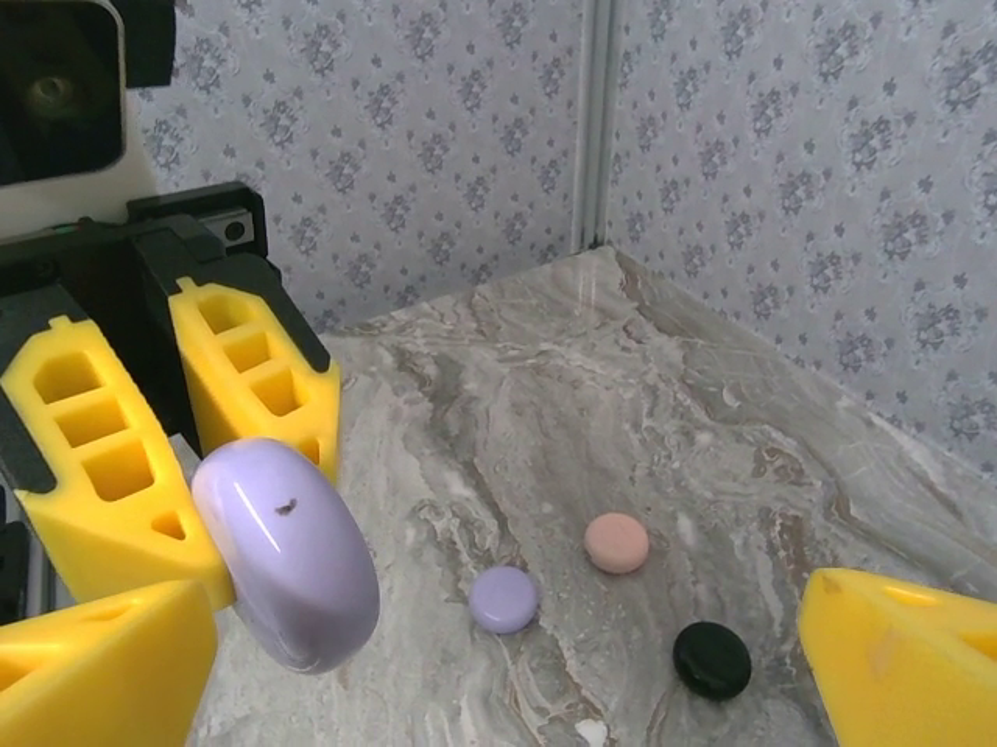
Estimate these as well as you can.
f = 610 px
A vertical line sweeps across the photo from left to right. Which does it reach last, the black puck located at x=712, y=659 or the lavender puck located at x=503, y=598? Answer: the black puck
Would you disagree or agree that, from the camera's view, the pink puck located at x=617, y=542 is not on the gripper's left? Answer: agree
If your gaze crosses the photo side to side and lands on the lavender puck located at x=503, y=598 later than the black puck located at x=712, y=659, which edge is it heading toward, left or right? Answer: left
